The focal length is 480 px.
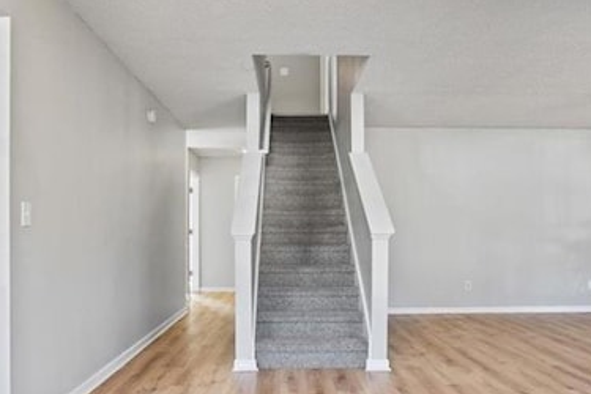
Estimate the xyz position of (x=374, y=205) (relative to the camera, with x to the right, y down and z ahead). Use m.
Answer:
(0.65, 0.08, 4.01)

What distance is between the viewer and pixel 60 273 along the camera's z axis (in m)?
2.80

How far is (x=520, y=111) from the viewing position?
576 centimetres

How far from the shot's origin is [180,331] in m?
5.13

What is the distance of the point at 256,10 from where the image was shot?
3.06m

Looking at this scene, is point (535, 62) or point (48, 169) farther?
point (535, 62)

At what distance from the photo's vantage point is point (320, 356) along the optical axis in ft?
12.5

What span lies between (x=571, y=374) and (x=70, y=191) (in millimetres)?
3811

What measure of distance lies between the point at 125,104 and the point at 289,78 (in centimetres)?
491

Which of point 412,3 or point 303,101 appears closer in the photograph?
point 412,3

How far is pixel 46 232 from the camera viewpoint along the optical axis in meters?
2.66

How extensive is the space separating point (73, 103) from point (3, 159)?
2.71ft

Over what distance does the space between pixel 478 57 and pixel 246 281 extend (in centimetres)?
258

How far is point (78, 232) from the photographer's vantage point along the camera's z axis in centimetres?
306

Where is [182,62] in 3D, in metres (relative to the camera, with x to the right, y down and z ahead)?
(-0.93, -1.08, 3.97)

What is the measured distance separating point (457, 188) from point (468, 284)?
4.23 feet

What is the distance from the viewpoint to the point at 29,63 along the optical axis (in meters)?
2.53

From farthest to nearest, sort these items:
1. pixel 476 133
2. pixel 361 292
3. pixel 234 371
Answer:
1. pixel 476 133
2. pixel 361 292
3. pixel 234 371

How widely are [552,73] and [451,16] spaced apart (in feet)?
5.72

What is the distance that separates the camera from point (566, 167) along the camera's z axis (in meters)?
6.61

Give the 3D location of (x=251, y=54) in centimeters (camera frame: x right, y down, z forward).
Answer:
(-35, -110, 383)

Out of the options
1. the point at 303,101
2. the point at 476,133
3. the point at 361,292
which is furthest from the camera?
the point at 303,101

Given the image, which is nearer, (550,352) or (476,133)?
(550,352)
